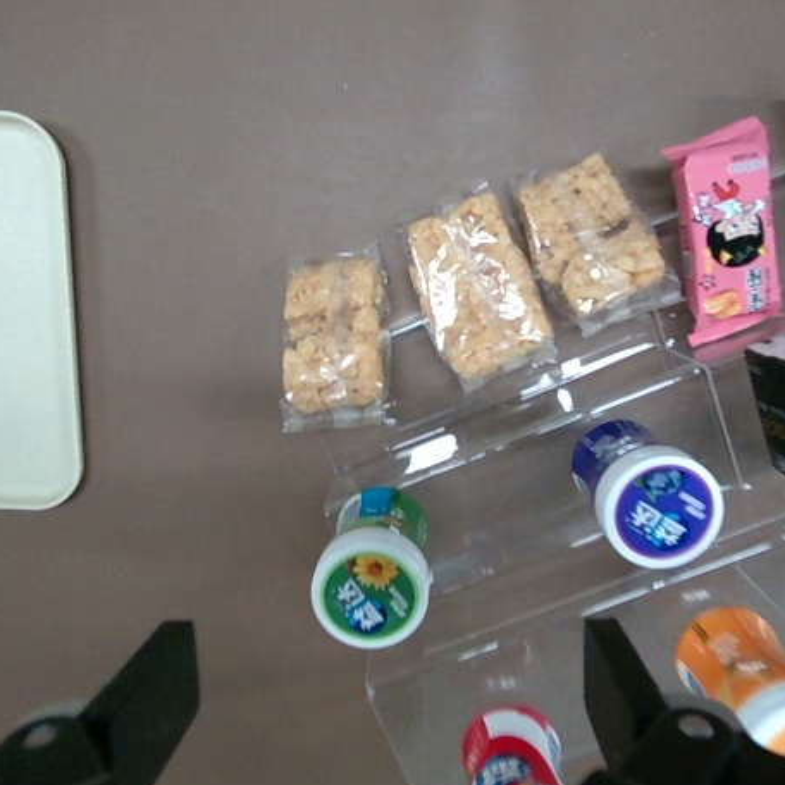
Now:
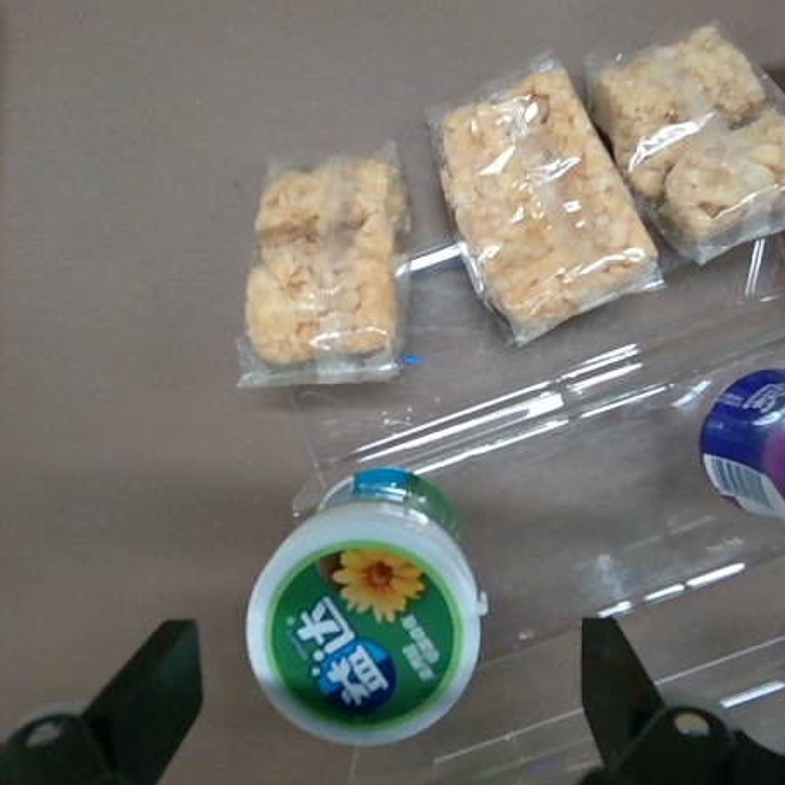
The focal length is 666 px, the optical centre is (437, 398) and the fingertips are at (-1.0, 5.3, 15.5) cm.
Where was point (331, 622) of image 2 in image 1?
[353, 591]
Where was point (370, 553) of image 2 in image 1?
[371, 558]
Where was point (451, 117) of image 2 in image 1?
[415, 228]
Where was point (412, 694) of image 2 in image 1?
[395, 623]
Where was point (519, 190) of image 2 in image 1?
[462, 284]
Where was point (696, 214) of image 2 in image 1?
[579, 304]
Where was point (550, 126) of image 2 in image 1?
[482, 238]
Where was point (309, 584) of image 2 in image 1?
[341, 573]
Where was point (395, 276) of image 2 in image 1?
[381, 348]
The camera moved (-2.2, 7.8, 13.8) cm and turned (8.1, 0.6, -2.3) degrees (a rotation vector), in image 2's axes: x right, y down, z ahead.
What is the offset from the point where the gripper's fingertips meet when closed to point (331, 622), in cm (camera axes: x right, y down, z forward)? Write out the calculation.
In image 1: (353, 591)
Lens distortion: small
Without the rotation = (353, 591) rotated by (-8.1, -0.6, 2.3) degrees = (331, 695)
Disparity in y = 695 - 622 = 73 px
Pixels from centre = 695 - 398 = 297 px
Depth = (focal length · move down - pixels from centre · move ahead) / disparity = (666 · 7.8 - 297 · 13.8) / 73 = (5194.8 - 4098.6) / 73 = 1096.2 / 73 = 15.0 cm
Right of the camera = (x - centre x) · depth / focal length = (331 - 437) · 15.0 / 666 = -2.4 cm
Down from the camera = (y - centre y) · depth / focal length = (622 - 398) · 15.0 / 666 = 5.0 cm
From the fingertips = (right, down, depth) - fingertips = (-2.4, 5.0, 15.0) - (-1.0, 5.3, 15.5) = (-1.4, -0.3, -0.5) cm
Between the fingers? yes
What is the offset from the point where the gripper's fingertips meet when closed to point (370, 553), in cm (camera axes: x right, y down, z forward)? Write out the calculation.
In image 1: (371, 558)
Lens distortion: small
Without the rotation = (371, 558) rotated by (-8.1, -0.6, 2.3) degrees = (352, 659)
Disparity in y = 659 - 553 = 106 px
Pixels from centre = 659 - 398 = 261 px
Depth = (focal length · move down - pixels from centre · move ahead) / disparity = (666 · 7.8 - 261 · 13.8) / 106 = (5194.8 - 3601.8) / 106 = 1593 / 106 = 15.0 cm
Right of the camera = (x - centre x) · depth / focal length = (370 - 437) · 15.0 / 666 = -1.5 cm
Down from the camera = (y - centre y) · depth / focal length = (553 - 398) · 15.0 / 666 = 3.5 cm
From the fingertips = (right, down, depth) - fingertips = (-1.5, 3.5, 15.0) - (-1.0, 5.3, 15.5) = (-0.5, -1.8, -0.5) cm
Between the fingers? no
